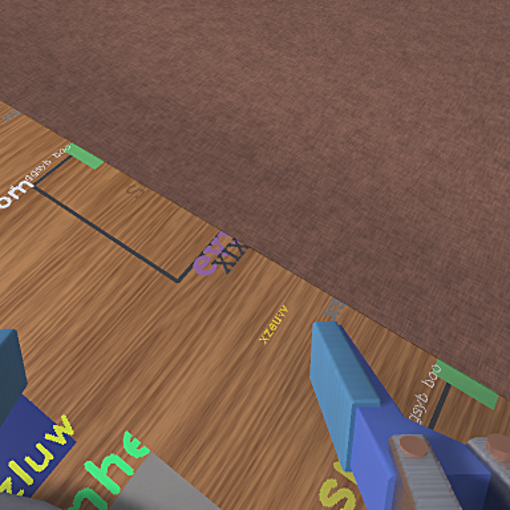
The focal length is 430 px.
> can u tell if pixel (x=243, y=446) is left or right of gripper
right
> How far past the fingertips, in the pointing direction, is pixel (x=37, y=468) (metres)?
0.044
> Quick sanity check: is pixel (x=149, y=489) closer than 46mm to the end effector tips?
No.
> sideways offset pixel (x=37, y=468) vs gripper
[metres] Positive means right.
-0.065
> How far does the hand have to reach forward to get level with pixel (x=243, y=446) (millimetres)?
53
